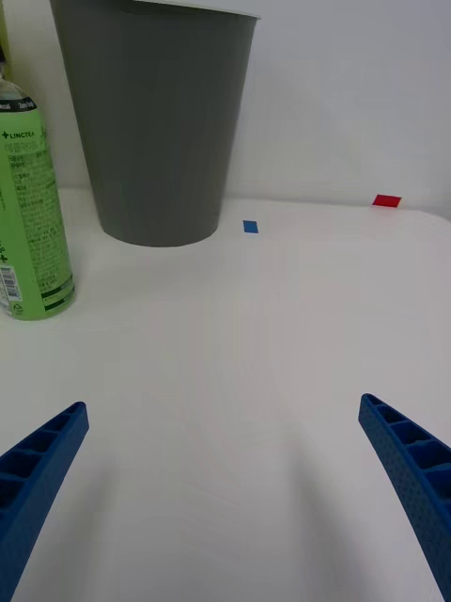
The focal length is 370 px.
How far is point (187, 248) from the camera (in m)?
0.440
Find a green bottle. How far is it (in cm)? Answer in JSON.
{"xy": [30, 207], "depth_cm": 26.1}
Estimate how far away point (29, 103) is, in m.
0.242
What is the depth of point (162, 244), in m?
0.434
